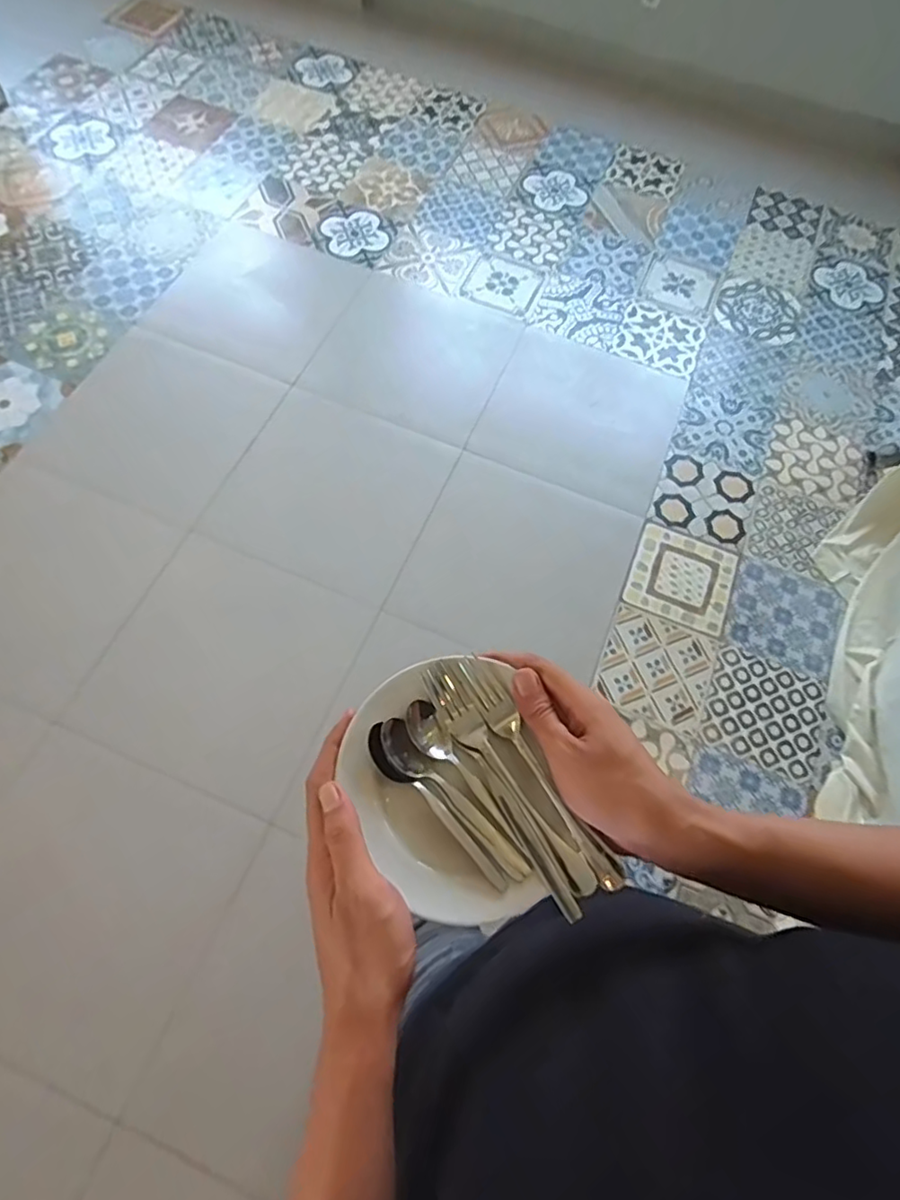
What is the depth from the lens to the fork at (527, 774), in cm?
41.4
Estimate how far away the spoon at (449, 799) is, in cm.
39.6
